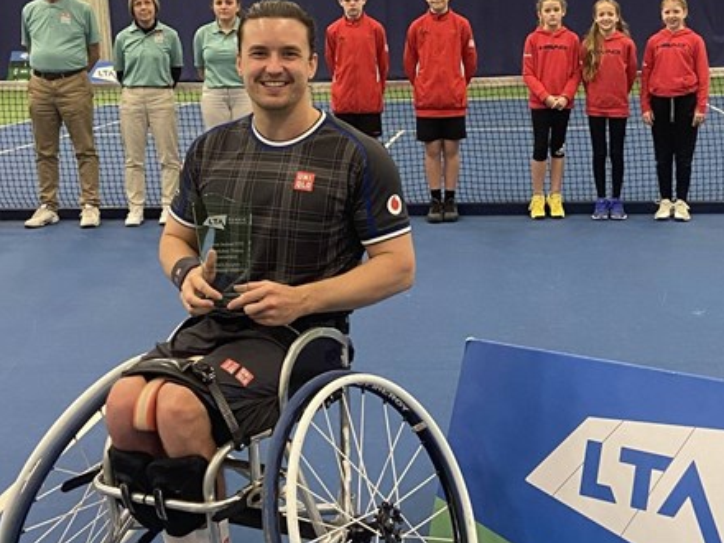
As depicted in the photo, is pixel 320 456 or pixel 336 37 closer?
pixel 320 456

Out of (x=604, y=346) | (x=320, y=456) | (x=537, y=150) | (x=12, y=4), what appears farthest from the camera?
(x=12, y=4)

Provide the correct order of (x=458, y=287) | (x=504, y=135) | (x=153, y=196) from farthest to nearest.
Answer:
(x=504, y=135), (x=153, y=196), (x=458, y=287)

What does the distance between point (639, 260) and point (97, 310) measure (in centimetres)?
299

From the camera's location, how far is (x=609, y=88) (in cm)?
692

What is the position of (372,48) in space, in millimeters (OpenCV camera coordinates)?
(77, -1506, 7143)

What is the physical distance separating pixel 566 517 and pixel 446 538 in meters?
0.34

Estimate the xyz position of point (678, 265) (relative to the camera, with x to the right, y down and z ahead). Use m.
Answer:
(1.79, -0.03, 5.81)

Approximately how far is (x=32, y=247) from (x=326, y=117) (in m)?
4.72

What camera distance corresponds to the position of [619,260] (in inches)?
236

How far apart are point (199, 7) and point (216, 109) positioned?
38.8 ft

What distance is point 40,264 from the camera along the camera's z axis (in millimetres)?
6409

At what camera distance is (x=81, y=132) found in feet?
24.2

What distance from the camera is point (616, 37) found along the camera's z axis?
704 centimetres

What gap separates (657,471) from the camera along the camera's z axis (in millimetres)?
2471

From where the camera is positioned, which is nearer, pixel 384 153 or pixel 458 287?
pixel 384 153

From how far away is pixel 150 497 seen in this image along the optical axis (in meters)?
2.17

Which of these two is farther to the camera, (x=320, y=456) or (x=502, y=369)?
(x=320, y=456)

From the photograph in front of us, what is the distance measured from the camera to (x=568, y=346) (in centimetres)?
451

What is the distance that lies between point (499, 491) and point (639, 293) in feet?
9.20

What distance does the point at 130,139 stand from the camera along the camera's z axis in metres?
7.45

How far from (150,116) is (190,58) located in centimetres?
1149

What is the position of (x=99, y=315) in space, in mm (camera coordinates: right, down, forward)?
(-1286, 217, 5300)
